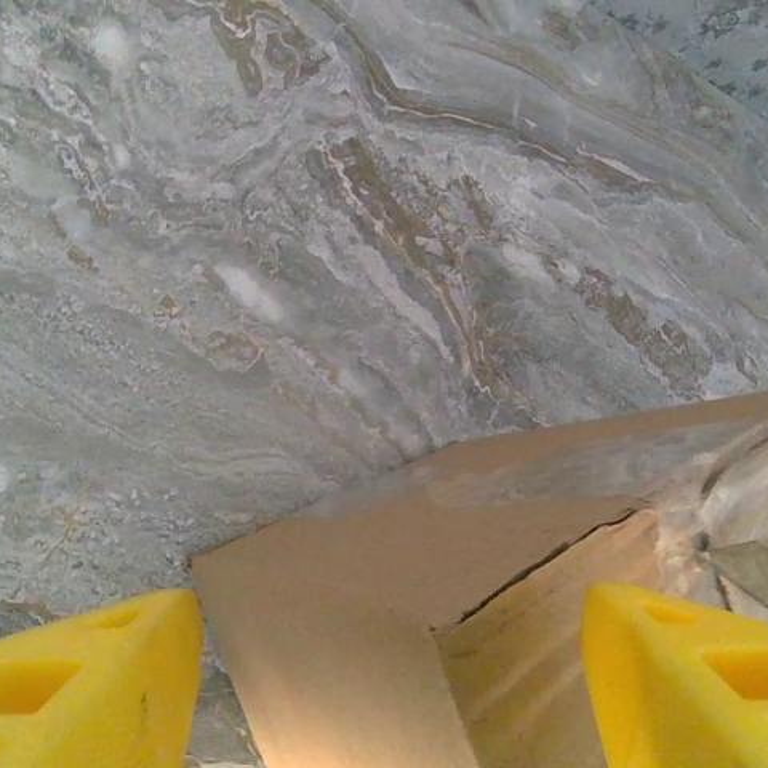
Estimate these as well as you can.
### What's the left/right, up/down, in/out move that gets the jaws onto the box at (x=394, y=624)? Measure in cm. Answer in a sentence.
I'd say 0.1 cm right, 0.9 cm down and 0.8 cm forward.

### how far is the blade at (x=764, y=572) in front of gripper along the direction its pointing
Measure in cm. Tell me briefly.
About 2.5 cm, forward only.

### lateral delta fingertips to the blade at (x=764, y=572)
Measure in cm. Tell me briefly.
7.3 cm right or so.

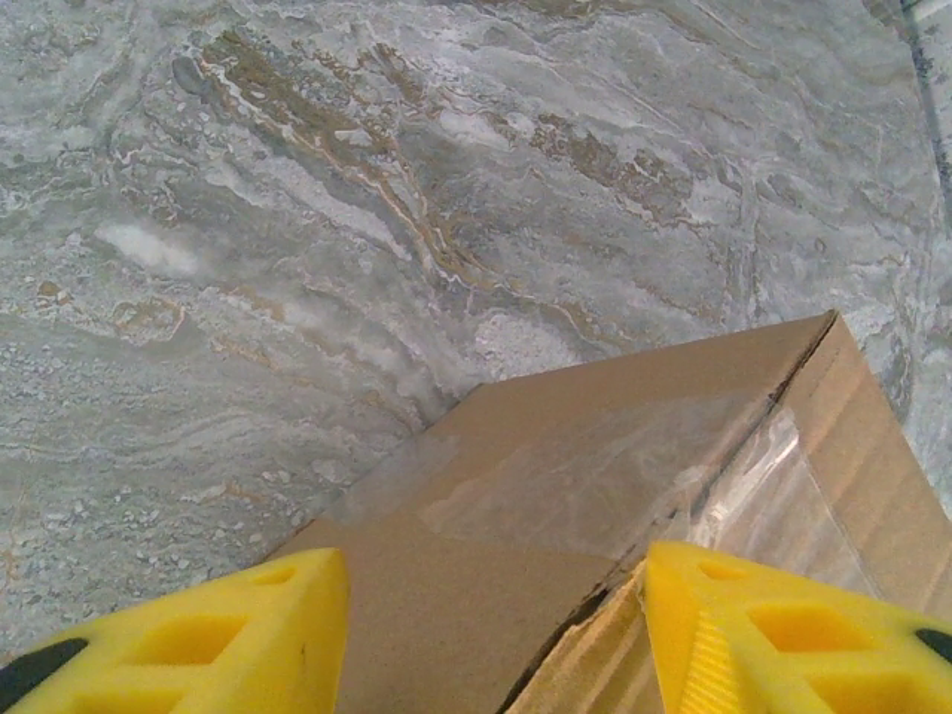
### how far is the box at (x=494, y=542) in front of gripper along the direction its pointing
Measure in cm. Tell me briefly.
About 2.7 cm, forward only.

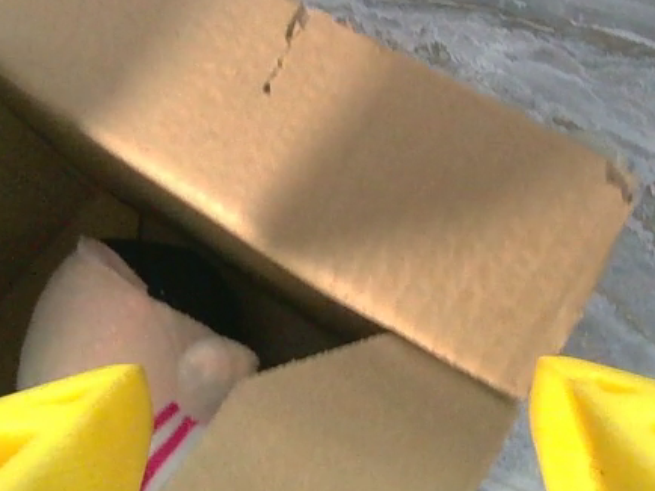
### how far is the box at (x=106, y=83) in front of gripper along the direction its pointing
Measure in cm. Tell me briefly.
About 10.8 cm, forward only.

